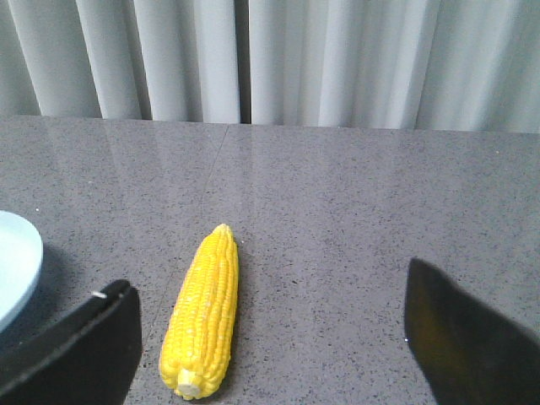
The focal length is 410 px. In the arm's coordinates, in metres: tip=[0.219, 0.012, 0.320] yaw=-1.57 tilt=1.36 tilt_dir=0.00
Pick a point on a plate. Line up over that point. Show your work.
Plate: pixel (21, 245)
Going straight down, the gripper lands: below the image
Error right in the image ≈ -0.263 m
Error up in the image ≈ 0.251 m
Image right, in the arm's axes = (cos(yaw), sin(yaw)) = (cos(-1.57), sin(-1.57)) = (0.001, -1.000)
Image up, in the arm's axes = (-sin(yaw), cos(yaw)) = (1.000, 0.001)
Move = error right * image right + error up * image up = -0.263 * (0.001, -1.000) + 0.251 * (1.000, 0.001) = (0.251, 0.263) m
Target = tip + move = (0.219, 0.012) + (0.251, 0.263) = (0.470, 0.275) m
Distance to move = sqrt(0.251^2 + 0.263^2) = 0.364 m
Lined up before moving (within 0.02 m)? 0.364 >= 0.02, so no
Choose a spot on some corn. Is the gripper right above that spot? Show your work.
Corn: pixel (196, 350)
Going straight down, the gripper lands: below the image
Error right in the image ≈ -0.061 m
Error up in the image ≈ 0.106 m
Image right, in the arm's axes = (cos(yaw), sin(yaw)) = (cos(-1.57), sin(-1.57)) = (0.001, -1.000)
Image up, in the arm's axes = (-sin(yaw), cos(yaw)) = (1.000, 0.001)
Move = error right * image right + error up * image up = -0.061 * (0.001, -1.000) + 0.106 * (1.000, 0.001) = (0.106, 0.061) m
Target = tip + move = (0.219, 0.012) + (0.106, 0.061) = (0.325, 0.073) m
Distance to move = sqrt(0.106^2 + 0.061^2) = 0.122 m
Lined up (within 0.02 m)? 0.122 >= 0.02, so no
